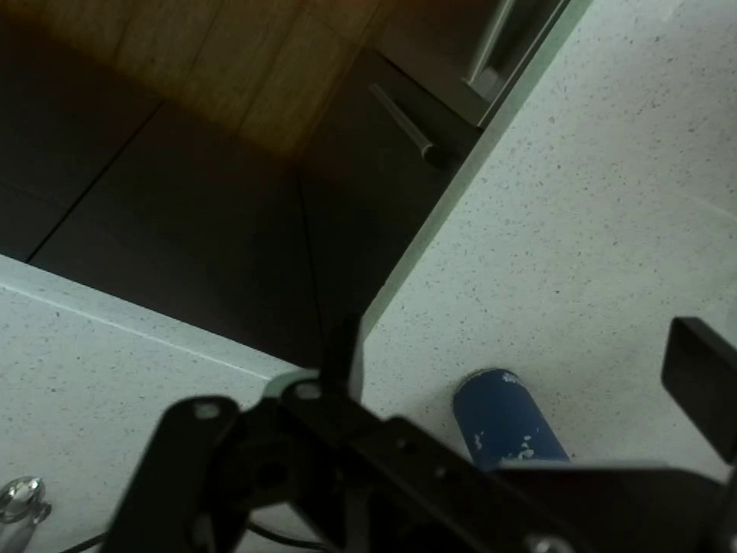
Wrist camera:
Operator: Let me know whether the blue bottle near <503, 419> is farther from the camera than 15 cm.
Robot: yes
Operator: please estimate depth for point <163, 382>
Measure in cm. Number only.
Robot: 41.4
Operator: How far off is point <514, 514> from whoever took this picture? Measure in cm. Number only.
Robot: 7.4
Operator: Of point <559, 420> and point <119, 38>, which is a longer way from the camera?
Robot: point <119, 38>
